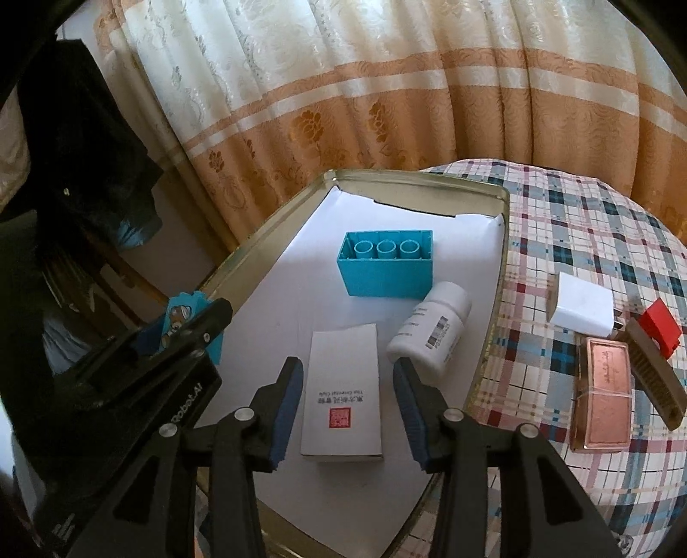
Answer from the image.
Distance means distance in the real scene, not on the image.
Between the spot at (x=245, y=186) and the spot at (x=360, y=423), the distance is 838 mm.
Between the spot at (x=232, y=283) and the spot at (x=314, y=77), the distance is 498 mm.
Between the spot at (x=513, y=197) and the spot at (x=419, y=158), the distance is 294 mm.
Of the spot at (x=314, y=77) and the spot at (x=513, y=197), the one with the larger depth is the spot at (x=314, y=77).
